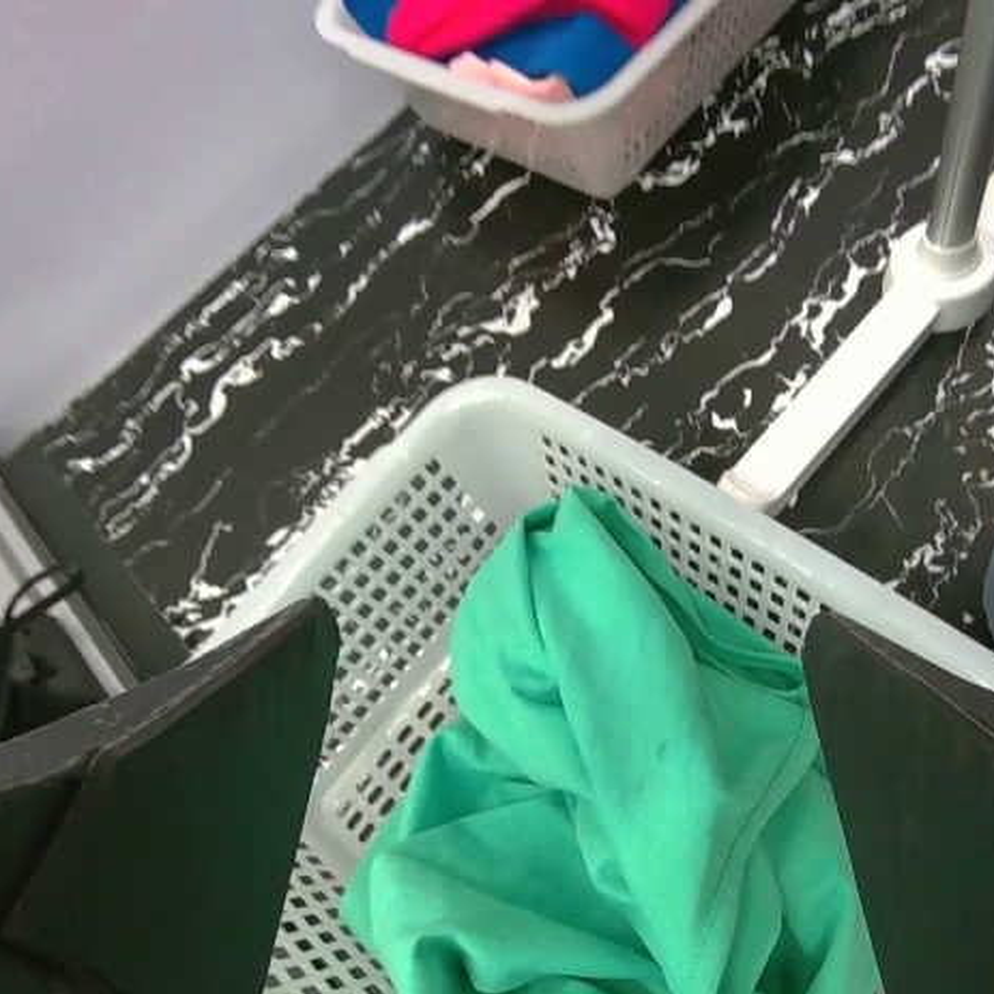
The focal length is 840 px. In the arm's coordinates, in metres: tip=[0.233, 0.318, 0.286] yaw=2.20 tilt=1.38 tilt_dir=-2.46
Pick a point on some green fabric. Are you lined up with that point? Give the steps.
Green fabric: at (608, 853)
Spot straight below the gripper: (687, 797)
Error right in the image ~ -0.031 m
Error up in the image ~ -0.013 m
Image right, in the arm's axes = (cos(yaw), sin(yaw)) = (cos(2.20), sin(2.20)) = (-0.589, 0.808)
Image up, in the arm's axes = (-sin(yaw), cos(yaw)) = (-0.808, -0.589)
Move = error right * image right + error up * image up = -0.031 * (-0.589, 0.808) + (-0.013) * (-0.808, -0.589) = (0.029, -0.017) m
Goal = tip + move = (0.233, 0.318) + (0.029, -0.017) = (0.262, 0.301) m
Length of the move = sqrt(0.029**2 + (-0.017)**2) = 0.034 m
Lined up (within 0.02 m)? 0.034 >= 0.02, so no
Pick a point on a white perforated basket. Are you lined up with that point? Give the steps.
White perforated basket: at (593, 140)
Spot straight below the gripper: (687, 797)
Error right in the image ~ -0.032 m
Error up in the image ~ 0.387 m
Image right, in the arm's axes = (cos(yaw), sin(yaw)) = (cos(2.20), sin(2.20)) = (-0.589, 0.808)
Image up, in the arm's axes = (-sin(yaw), cos(yaw)) = (-0.808, -0.589)
Move = error right * image right + error up * image up = -0.032 * (-0.589, 0.808) + 0.387 * (-0.808, -0.589) = (-0.294, -0.254) m
Goal = tip + move = (0.233, 0.318) + (-0.294, -0.254) = (-0.061, 0.064) m
Length of the move = sqrt((-0.294)**2 + (-0.254)**2) = 0.389 m
Lined up (within 0.02 m)? 0.389 >= 0.02, so no
